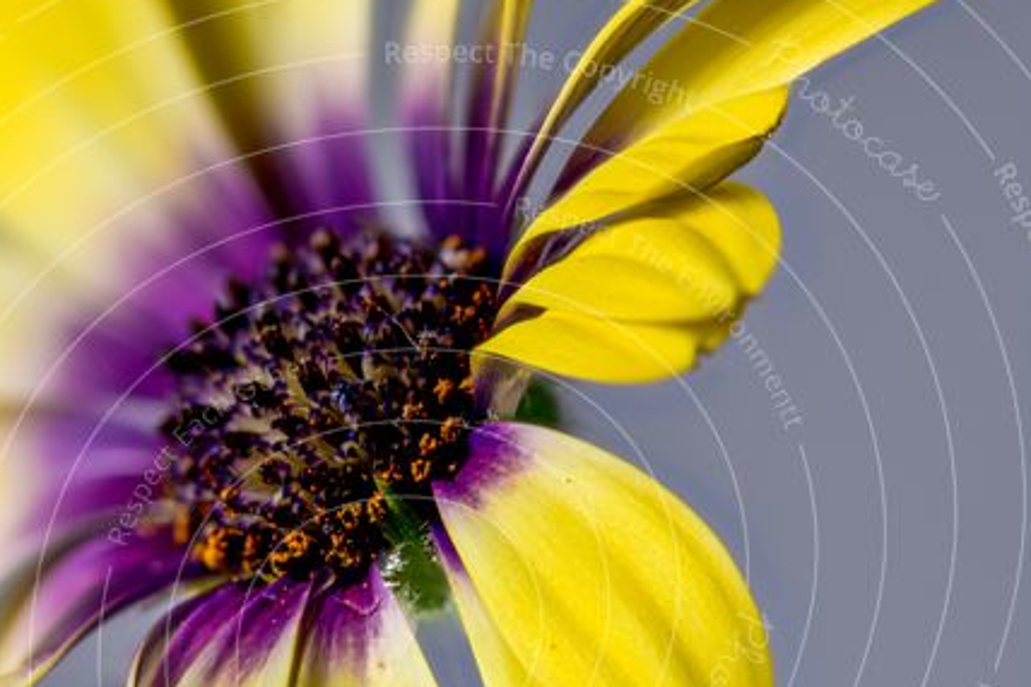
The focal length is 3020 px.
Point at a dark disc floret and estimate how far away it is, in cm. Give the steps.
Pixel: (323, 403)
Endpoints: (201, 565), (451, 239)
Apparent size = sqrt((451 - 201)**2 + (565 - 239)**2) = 411 px
Actual size ~ 1.5 cm
Distance = focal length * actual size / apparent size = 3020 * 1.5 / 411 = 11.0 cm
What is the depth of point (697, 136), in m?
0.102
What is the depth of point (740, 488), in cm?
10.9
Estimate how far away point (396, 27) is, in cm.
11.0
